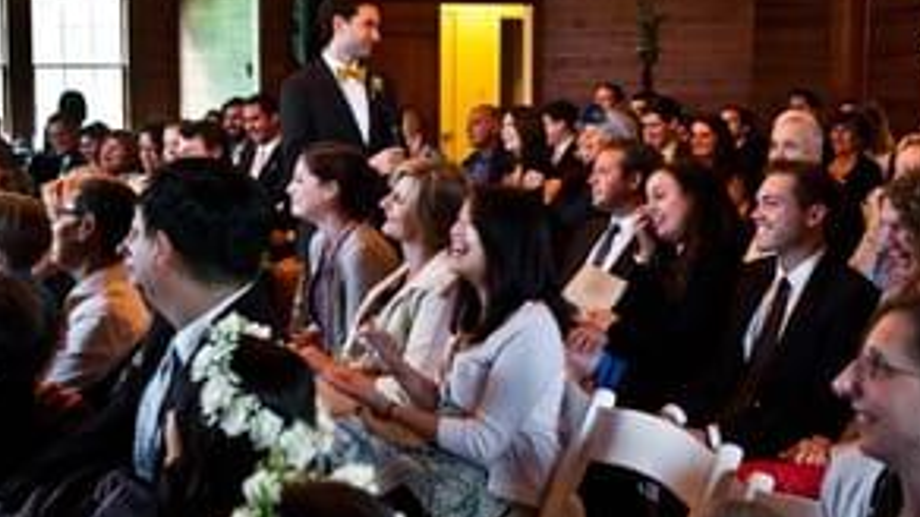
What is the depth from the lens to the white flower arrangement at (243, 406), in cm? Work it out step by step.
Opposite edges: (225, 315), (308, 477)
Physical size across the view ≈ 27.0 cm
Apparent size = √((308 − 225)² + (477 − 315)²) = 182 px
Focal length ≈ 1210 px
Depth = focal length × physical size ÷ apparent size = 1210 × 27.0 ÷ 182 = 179.5 cm
